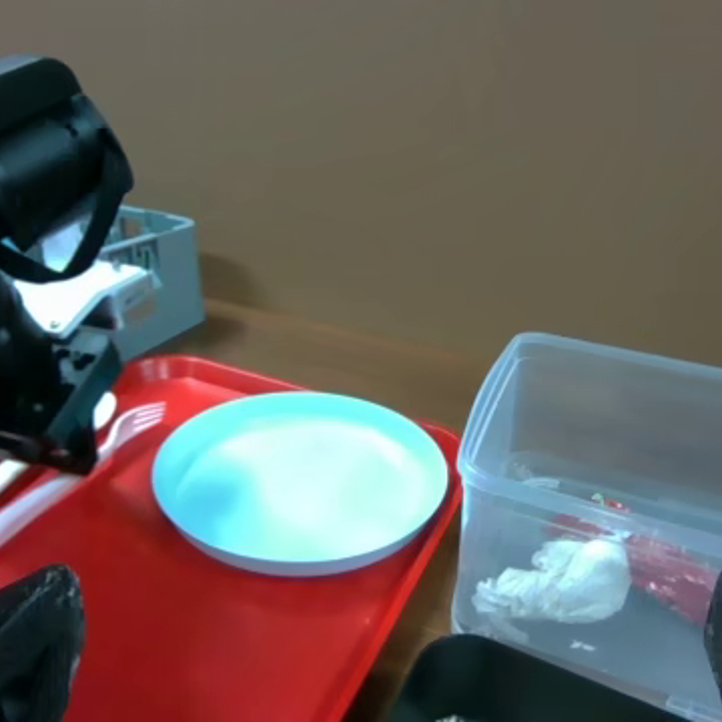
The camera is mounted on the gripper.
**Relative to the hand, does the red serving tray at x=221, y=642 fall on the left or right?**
My answer: left.

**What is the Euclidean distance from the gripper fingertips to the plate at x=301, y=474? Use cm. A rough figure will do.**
34 centimeters.

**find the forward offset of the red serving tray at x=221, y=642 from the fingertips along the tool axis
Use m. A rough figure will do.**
Something like 0.15 meters.

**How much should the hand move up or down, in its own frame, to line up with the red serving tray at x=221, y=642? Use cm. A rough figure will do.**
Move the gripper 18 centimeters down.

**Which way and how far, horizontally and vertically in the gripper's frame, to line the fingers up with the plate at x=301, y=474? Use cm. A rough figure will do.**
Move 6 centimeters left and 18 centimeters down.

